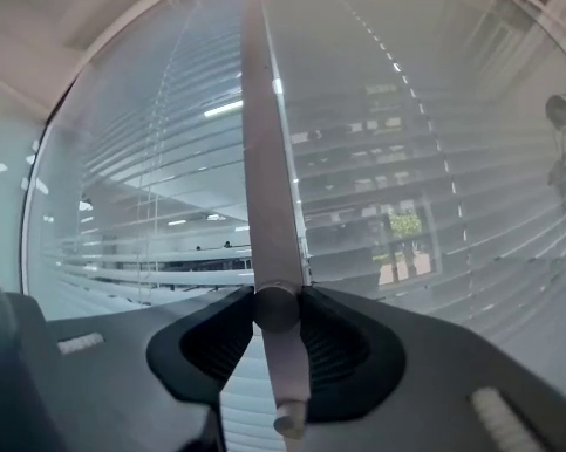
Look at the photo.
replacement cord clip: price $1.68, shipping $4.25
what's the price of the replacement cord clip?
$1.68
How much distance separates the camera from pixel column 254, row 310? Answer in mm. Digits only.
115
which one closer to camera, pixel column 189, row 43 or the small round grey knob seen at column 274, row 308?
small round grey knob seen at column 274, row 308
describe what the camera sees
A wide-angle view of a dark gripper in front of glass with white slatted blinds, a pinkish-grey vertical bar down the middle, and reflections and ceiling lights showing in the glass.
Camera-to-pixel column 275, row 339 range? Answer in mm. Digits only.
116
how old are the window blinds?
Can't tell the age of the blinds from a photo.
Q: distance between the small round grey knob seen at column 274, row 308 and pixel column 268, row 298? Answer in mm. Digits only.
8
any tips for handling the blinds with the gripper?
Go gently, the slats can bend easily.
